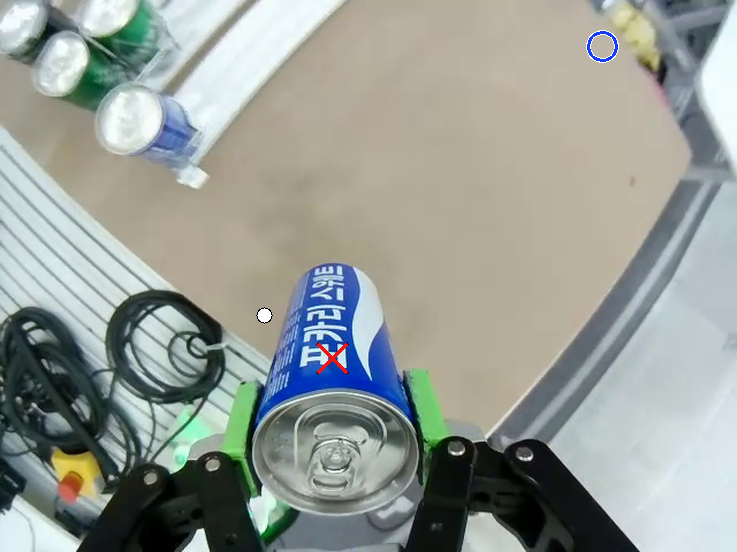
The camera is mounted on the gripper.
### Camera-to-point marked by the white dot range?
42.4 centimetres

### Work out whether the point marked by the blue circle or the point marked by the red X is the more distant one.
The point marked by the blue circle

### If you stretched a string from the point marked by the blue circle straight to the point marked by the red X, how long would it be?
54.3 centimetres

